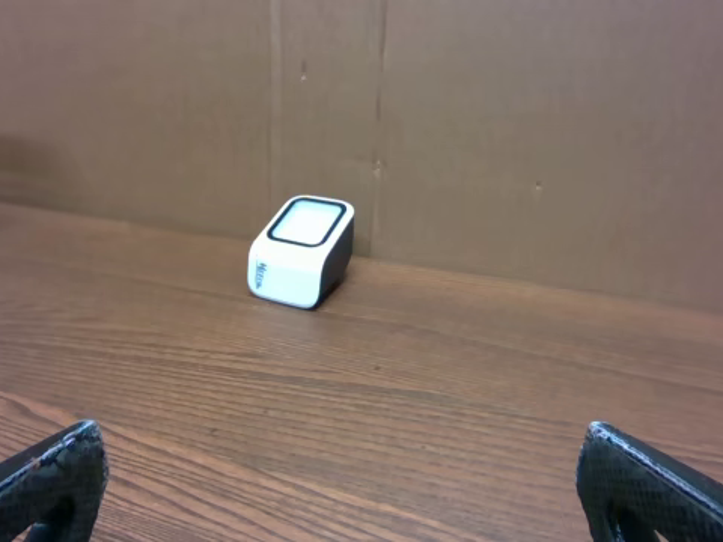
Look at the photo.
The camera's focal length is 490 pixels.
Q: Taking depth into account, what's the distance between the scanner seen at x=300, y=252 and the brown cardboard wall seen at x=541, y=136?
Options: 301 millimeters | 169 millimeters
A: 301 millimeters
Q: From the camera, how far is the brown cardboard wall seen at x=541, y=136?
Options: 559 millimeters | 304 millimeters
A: 559 millimeters
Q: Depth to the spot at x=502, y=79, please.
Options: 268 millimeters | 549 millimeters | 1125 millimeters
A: 549 millimeters
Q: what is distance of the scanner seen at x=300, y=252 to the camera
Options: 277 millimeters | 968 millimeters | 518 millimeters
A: 518 millimeters
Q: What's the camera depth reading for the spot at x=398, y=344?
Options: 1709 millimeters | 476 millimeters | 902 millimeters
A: 476 millimeters
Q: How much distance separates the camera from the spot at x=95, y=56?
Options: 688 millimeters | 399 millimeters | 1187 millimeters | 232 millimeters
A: 688 millimeters
